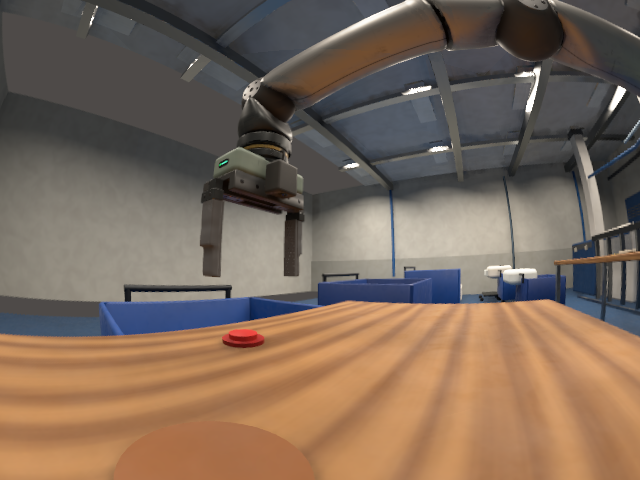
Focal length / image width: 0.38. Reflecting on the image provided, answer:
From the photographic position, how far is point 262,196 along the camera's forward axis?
25.2 cm

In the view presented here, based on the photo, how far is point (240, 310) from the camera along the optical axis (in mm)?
1398

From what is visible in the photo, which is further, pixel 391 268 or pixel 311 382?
pixel 391 268

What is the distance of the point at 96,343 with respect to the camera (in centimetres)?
15.7

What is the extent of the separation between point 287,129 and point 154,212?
19.177 ft

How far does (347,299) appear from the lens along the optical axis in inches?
75.81

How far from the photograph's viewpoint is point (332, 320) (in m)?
0.40

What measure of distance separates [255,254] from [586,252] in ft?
29.98

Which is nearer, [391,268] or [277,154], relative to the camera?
[277,154]

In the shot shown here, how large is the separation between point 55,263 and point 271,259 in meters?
6.32

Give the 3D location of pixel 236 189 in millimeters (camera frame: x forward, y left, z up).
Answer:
(224, 81, 49)

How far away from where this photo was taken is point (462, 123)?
4313 mm

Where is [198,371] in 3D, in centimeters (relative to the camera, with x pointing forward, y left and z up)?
(16.0, 9.8, -10.6)

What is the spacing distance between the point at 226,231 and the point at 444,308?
669.9 centimetres

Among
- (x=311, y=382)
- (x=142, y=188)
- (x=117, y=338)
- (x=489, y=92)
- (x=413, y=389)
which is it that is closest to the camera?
(x=413, y=389)

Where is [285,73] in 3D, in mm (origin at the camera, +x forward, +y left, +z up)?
(241, 41, 198)

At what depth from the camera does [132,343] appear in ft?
0.61

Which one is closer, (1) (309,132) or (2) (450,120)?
(2) (450,120)

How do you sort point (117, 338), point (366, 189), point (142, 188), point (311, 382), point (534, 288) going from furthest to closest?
point (366, 189) > point (142, 188) > point (534, 288) > point (117, 338) > point (311, 382)

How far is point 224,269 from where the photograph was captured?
6340mm

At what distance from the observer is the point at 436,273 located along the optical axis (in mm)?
3583

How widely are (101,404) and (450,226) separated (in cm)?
813.2

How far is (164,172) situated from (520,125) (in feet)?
27.94
